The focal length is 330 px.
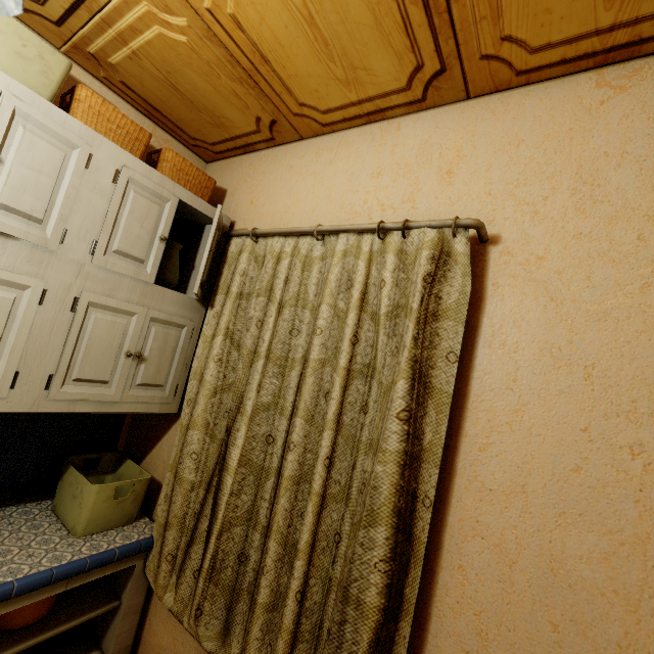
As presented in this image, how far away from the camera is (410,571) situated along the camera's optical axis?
946mm

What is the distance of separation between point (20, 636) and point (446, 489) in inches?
66.8

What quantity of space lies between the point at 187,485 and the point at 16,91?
64.5 inches

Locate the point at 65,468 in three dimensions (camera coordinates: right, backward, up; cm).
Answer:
(-127, -159, -69)

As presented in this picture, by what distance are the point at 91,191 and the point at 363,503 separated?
1543 millimetres

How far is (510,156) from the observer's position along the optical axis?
115cm

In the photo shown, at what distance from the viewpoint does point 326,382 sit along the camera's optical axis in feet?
4.13

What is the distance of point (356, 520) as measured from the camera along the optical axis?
1.01m

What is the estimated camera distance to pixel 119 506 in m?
1.54

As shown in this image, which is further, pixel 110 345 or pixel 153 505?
pixel 153 505

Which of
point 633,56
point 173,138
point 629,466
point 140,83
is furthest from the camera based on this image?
point 173,138

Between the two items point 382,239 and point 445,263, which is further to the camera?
point 382,239

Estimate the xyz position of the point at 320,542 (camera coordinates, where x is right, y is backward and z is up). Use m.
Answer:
(-0.02, -1.11, -0.73)

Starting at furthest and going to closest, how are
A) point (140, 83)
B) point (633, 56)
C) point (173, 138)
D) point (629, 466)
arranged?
point (173, 138) → point (140, 83) → point (633, 56) → point (629, 466)

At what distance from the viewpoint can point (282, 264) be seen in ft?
4.88

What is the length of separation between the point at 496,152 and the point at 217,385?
4.95ft

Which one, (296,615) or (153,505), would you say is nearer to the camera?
(296,615)

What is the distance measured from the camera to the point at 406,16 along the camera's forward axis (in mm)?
1048

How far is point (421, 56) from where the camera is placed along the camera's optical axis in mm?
1163

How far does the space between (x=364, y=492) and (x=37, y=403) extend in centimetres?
127

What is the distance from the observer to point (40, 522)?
1.46m

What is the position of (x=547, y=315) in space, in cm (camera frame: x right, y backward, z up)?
(67, -99, 4)

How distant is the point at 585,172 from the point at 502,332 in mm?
558
